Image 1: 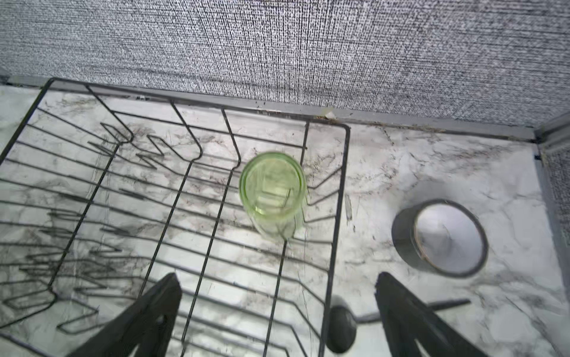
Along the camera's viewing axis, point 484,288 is 27.3 centimeters out.
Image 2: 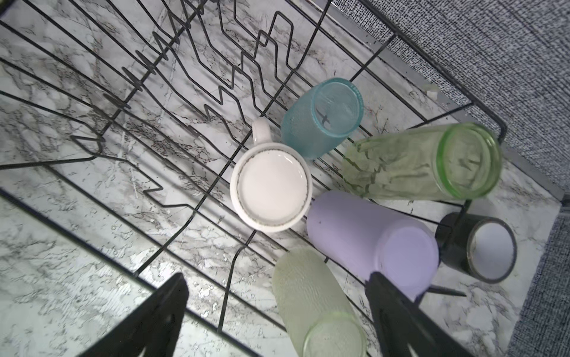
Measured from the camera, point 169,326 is 8.3 centimeters away.
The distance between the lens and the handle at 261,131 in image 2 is 21.2 centimeters.
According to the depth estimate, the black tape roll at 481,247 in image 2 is 31.3 centimeters from the camera.
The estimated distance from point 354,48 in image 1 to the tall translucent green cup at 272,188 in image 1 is 25.4 centimeters.
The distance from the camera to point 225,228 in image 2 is 28.7 centimeters.
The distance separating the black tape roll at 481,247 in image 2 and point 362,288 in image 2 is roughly 19.7 centimeters.
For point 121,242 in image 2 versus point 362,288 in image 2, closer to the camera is point 121,242 in image 2.
